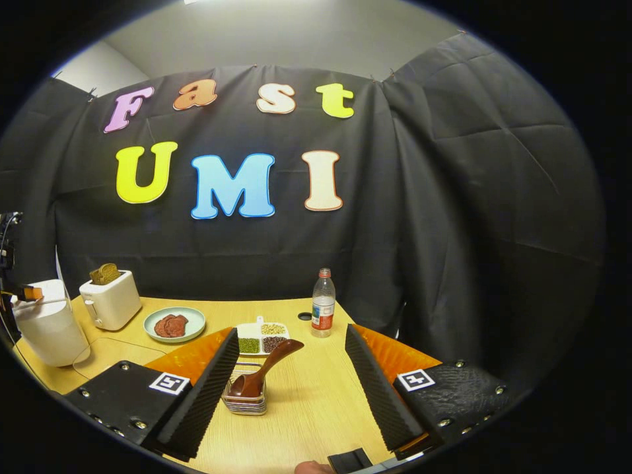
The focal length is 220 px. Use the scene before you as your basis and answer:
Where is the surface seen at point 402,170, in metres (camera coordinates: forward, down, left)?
(0.881, -0.345, -0.407)

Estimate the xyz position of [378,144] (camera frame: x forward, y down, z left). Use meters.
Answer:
(0.917, -0.511, -0.319)

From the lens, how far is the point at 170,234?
2.432 ft

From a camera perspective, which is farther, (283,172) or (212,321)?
(283,172)

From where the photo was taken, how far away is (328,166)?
0.893 m

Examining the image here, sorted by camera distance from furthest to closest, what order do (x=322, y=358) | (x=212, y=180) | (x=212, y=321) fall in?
(x=212, y=180)
(x=212, y=321)
(x=322, y=358)

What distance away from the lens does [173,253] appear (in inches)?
29.55

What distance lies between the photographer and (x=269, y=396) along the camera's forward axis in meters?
0.294

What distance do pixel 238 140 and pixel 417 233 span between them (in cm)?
86.5

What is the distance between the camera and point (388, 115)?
3.002 feet

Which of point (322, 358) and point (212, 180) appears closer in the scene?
point (322, 358)

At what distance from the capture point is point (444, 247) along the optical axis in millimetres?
691

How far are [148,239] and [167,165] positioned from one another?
0.384 metres

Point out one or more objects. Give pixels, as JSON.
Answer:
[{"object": "clear chopstick holder", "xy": [245, 401]}]

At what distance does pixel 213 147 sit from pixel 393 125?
895 mm

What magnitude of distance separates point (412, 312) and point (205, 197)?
1.012 meters

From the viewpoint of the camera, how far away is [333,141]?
2.945ft

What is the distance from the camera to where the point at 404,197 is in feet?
2.837
